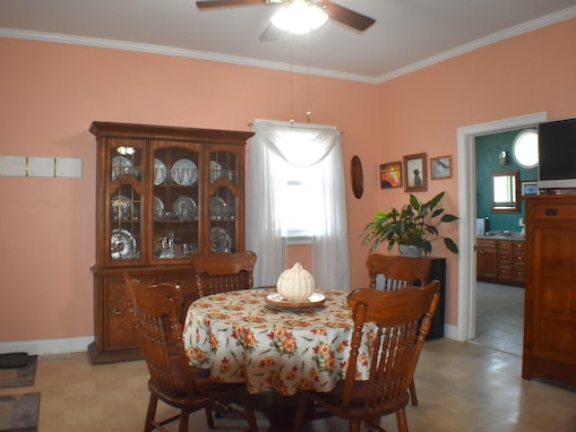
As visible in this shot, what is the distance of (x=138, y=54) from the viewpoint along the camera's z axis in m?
3.93

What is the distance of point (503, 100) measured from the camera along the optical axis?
12.7 feet

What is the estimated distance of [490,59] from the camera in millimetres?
3979

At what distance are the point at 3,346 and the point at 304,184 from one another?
121 inches

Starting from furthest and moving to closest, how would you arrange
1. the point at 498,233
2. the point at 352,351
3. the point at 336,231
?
the point at 498,233, the point at 336,231, the point at 352,351

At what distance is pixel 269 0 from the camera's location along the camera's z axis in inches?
92.4

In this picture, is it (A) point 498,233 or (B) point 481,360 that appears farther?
(A) point 498,233

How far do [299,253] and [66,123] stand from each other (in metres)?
2.50

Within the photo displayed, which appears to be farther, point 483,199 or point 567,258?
point 483,199

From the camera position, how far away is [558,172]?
3.27 metres

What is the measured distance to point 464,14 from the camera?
3485mm

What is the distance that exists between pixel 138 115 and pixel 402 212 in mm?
2583

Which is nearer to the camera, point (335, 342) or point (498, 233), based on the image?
point (335, 342)

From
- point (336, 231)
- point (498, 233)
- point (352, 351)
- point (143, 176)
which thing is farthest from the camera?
point (498, 233)

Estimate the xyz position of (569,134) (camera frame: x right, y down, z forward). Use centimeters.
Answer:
(193, -56, 320)

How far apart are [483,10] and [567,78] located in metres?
0.80

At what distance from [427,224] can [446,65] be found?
5.02ft

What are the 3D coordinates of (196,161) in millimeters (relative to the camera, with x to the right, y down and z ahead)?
(-787, -470, 3795)

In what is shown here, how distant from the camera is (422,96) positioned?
4.62 metres

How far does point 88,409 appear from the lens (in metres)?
2.59

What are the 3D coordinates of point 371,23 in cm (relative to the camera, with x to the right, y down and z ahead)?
(47, -109, 256)

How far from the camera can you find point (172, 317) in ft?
5.80

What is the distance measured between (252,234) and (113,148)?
148 centimetres
